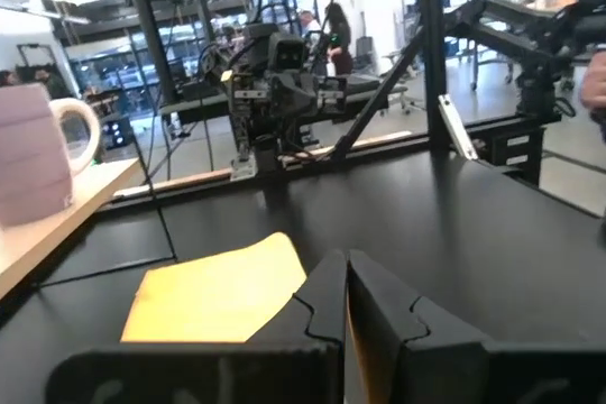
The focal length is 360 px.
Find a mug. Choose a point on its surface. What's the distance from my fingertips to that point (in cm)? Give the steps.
Where the fingertips would meet: pixel (346, 268), depth ≈ 11.0 cm
Mug: pixel (14, 168), depth ≈ 27.2 cm
Forward = object depth - fingertip depth = 27.2 - 11.0 = 16.2 cm
Right of the fingertips ≈ -23.6 cm
Down from the fingertips ≈ -4.7 cm
Distance = √(forward² + right² + down²) = √(16.2² + (-23.6)² + (-4.7)²) = 29.0 cm
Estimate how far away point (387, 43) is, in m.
4.366
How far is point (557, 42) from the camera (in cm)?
70.0
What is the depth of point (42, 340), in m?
0.384
